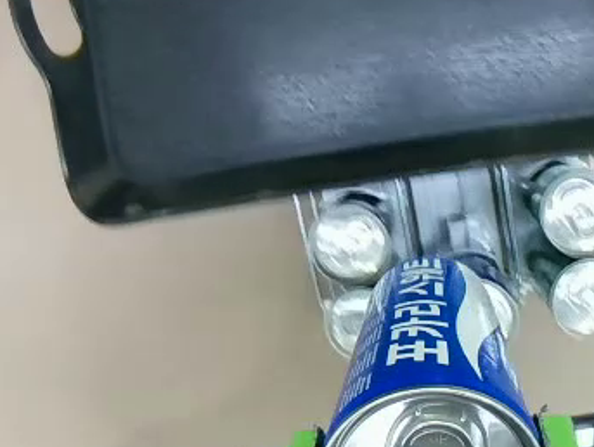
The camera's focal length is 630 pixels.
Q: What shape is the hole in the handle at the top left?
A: The hole in the handle is a rounded oval.
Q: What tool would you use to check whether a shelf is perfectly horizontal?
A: A spirit level
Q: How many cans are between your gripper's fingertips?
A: There is one can between my fingertips.
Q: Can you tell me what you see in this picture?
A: A blue can with white Korean lettering is between my gripper's green fingertips, in front of several other cans in a clear plastic holder and a black tray, all over a beige surface.
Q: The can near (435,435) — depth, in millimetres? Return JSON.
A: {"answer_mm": 121}
